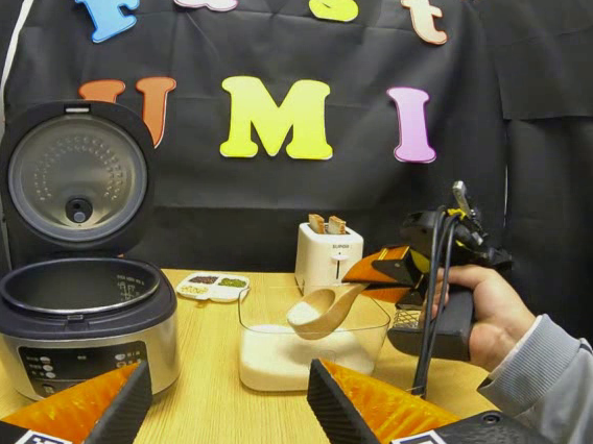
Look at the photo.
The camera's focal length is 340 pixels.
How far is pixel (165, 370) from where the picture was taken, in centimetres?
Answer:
The depth is 29.3 cm.
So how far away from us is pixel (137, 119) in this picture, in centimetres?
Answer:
Depth: 36.9 cm.
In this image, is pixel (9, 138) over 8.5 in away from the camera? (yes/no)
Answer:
Yes
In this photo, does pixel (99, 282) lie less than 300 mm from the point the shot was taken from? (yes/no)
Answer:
No
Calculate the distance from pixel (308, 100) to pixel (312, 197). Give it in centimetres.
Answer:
About 33.8 cm.
